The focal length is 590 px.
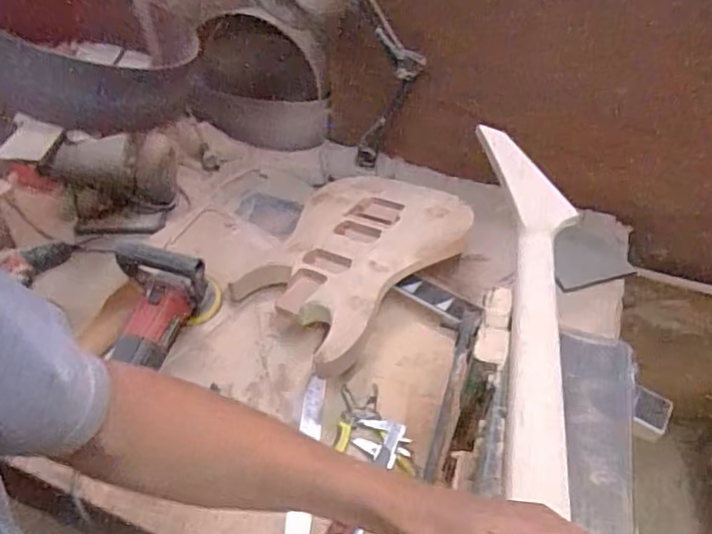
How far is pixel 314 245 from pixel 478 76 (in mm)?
446

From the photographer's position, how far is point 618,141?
43.53 inches

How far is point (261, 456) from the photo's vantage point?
400 millimetres

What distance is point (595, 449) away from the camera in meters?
0.507

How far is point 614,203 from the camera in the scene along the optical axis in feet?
3.951

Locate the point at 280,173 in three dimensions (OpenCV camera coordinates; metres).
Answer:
(-0.154, -0.190, 1.194)

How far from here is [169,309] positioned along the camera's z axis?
834 mm

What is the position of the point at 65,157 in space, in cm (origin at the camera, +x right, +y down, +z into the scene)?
(-40.9, -15.4, 82.2)

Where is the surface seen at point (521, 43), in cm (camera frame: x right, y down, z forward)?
(28.0, -37.8, 100.4)

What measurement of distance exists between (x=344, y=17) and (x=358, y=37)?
4.5cm

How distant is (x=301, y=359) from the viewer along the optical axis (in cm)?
88.5

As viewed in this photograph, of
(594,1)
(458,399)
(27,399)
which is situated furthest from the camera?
(594,1)

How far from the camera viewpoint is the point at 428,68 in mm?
1085

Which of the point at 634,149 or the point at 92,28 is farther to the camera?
the point at 634,149

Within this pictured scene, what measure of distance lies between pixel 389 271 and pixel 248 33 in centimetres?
70.3

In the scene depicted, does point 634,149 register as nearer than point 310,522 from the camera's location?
No

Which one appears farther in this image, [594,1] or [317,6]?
[317,6]

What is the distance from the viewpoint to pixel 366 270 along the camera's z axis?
2.962 feet

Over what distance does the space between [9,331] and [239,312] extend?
2.027 feet

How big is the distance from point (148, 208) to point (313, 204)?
29.5cm

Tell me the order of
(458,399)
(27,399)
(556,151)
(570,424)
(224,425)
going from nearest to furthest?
1. (27,399)
2. (224,425)
3. (570,424)
4. (458,399)
5. (556,151)

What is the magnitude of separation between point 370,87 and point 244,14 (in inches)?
12.42

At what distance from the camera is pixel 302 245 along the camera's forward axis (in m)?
0.976
